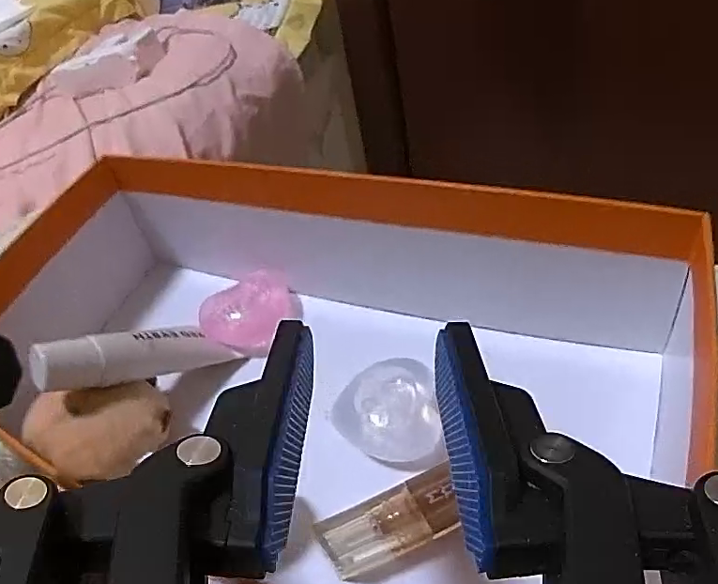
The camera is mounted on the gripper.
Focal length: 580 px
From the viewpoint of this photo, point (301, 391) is 107 mm away.
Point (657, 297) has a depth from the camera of 174 mm.
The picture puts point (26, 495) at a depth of 69 mm.
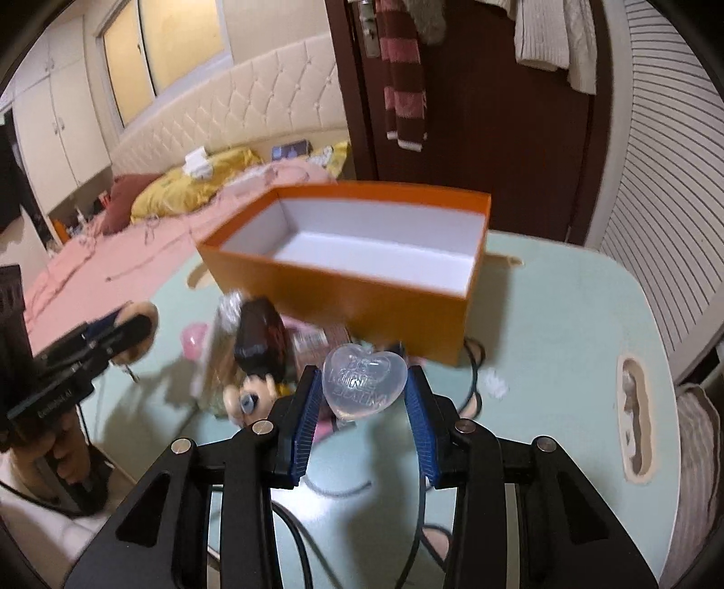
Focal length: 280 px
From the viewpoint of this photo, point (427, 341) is 172 mm away.
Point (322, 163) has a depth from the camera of 772 mm.
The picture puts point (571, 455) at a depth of 116 mm.
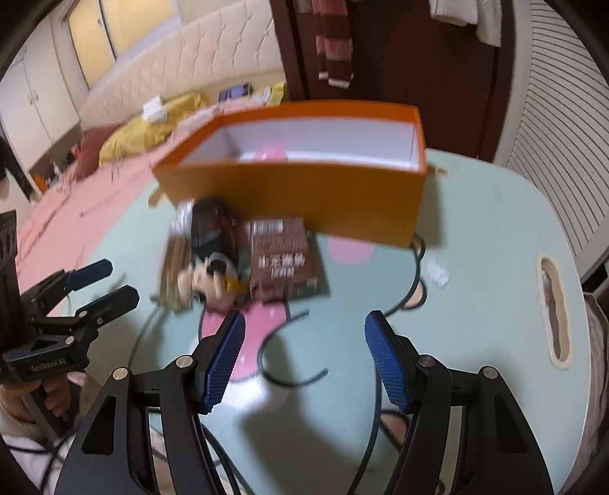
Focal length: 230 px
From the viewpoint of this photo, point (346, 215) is 156 mm away.
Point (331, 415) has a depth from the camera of 107 mm.
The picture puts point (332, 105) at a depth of 204 mm.
